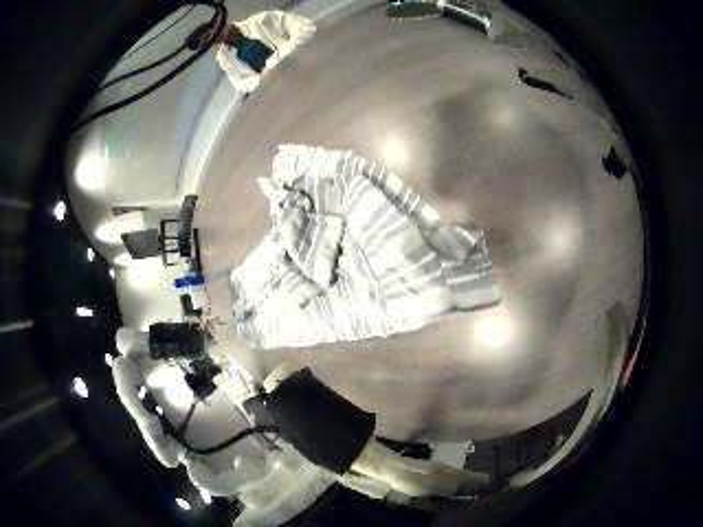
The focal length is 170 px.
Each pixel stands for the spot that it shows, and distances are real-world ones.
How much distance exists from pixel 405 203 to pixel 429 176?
4.6cm

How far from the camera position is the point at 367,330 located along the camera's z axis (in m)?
0.233

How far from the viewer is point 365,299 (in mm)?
226

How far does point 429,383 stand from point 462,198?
273 millimetres

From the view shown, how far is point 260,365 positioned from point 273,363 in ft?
0.512

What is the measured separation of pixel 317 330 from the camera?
308 mm

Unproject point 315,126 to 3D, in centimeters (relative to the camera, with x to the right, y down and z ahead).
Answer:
(-5.9, -26.0, 26.7)

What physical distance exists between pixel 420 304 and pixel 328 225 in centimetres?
16.4

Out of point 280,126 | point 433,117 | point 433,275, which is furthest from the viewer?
point 280,126

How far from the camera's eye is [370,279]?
0.219 metres

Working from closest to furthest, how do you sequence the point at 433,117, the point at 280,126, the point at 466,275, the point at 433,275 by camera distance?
the point at 466,275 < the point at 433,275 < the point at 433,117 < the point at 280,126

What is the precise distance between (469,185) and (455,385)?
0.283 m

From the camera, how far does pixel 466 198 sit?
16.1 cm

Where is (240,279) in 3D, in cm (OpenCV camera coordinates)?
(-34.5, 6.8, 48.9)

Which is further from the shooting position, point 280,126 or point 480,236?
point 280,126

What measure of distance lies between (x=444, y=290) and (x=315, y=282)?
0.176 m

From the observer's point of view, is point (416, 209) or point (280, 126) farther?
point (280, 126)

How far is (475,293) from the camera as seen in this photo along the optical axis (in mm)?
106

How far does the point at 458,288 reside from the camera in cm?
11.6

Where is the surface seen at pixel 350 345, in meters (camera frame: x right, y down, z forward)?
(0.009, 0.159, 0.284)

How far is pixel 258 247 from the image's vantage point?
40.8cm

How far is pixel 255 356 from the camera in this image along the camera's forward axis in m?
0.566
